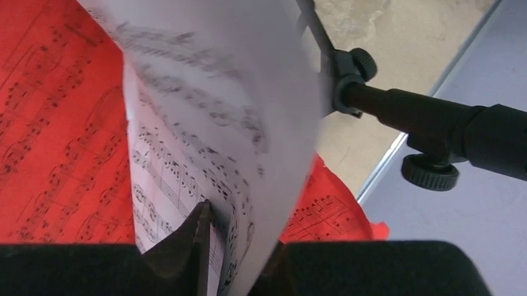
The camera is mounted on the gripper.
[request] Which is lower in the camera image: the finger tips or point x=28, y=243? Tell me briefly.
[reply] Point x=28, y=243 is lower in the camera image.
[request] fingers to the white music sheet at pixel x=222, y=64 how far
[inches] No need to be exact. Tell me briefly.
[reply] The white music sheet at pixel x=222, y=64 sits 3 inches from the gripper's fingertips.
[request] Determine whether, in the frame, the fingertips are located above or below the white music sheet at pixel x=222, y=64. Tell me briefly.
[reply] In the frame, the fingertips are below the white music sheet at pixel x=222, y=64.
